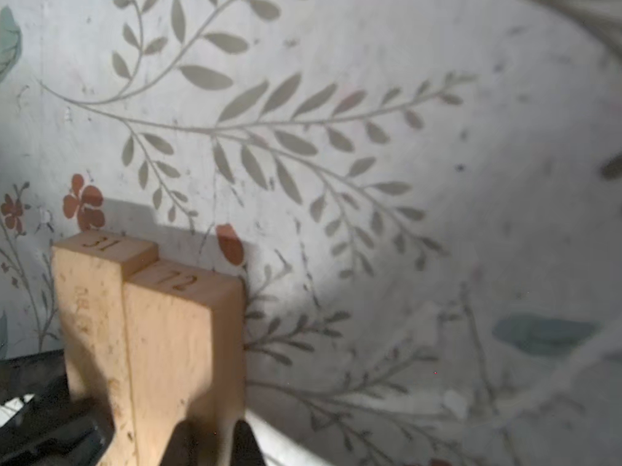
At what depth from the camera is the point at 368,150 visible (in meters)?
0.078

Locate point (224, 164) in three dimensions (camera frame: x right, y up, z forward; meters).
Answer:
(-0.019, 0.014, 0.088)

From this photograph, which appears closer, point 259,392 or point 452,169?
point 452,169

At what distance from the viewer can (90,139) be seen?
0.324ft

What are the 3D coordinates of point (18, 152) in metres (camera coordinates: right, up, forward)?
(-0.090, 0.023, 0.109)

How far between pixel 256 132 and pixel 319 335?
0.042 metres

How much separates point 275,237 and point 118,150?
46mm

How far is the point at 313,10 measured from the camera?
74 mm

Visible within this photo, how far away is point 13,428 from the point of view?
8.5 cm

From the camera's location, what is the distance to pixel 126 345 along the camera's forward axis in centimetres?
9.4

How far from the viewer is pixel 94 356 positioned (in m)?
0.099

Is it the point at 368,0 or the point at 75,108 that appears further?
the point at 75,108

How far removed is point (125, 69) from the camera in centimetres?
8.9

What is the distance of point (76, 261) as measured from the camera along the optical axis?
0.092 m

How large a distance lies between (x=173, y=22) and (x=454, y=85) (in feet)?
0.184

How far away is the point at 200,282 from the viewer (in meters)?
0.090

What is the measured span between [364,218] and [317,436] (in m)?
0.050

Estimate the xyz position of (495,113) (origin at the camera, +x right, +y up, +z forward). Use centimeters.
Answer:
(2.7, 1.7, 7.1)

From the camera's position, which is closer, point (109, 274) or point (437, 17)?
point (437, 17)

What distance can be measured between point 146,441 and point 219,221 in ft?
0.183
